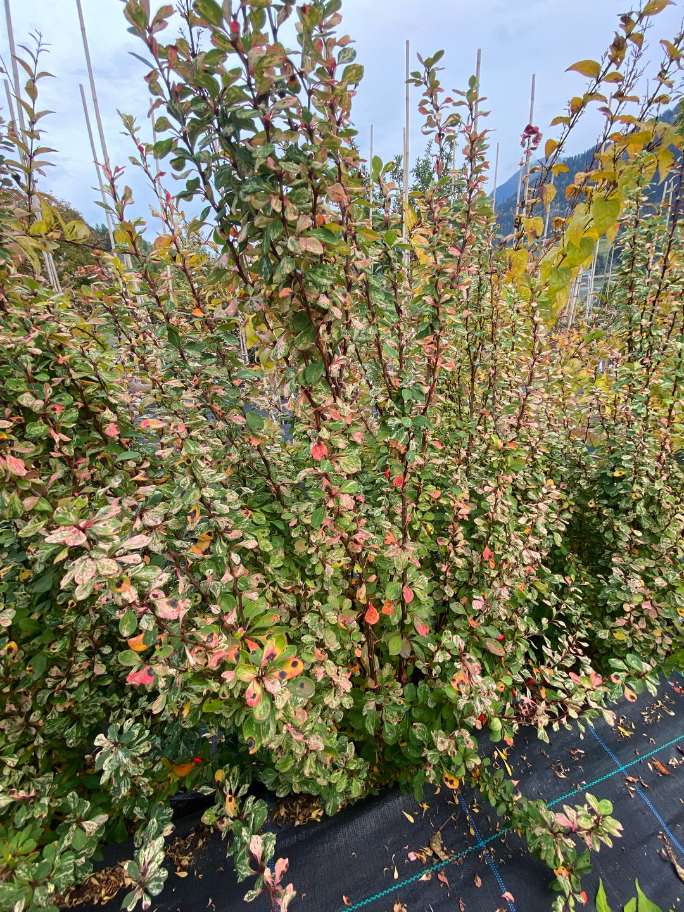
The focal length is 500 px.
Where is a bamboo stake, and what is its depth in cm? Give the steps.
Position in the image: (406, 144)
Opposite edges: (405, 235), (406, 40)
Apparent span = √((406 - 405)² + (235 - 40)²) = 195 px
Real span ≈ 56.7 cm
Distance = focal length · real span / apparent span = 500 · 56.7 / 195 = 145.4 cm
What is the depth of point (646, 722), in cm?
89.6
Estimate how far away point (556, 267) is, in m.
0.542
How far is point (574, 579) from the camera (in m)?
0.898
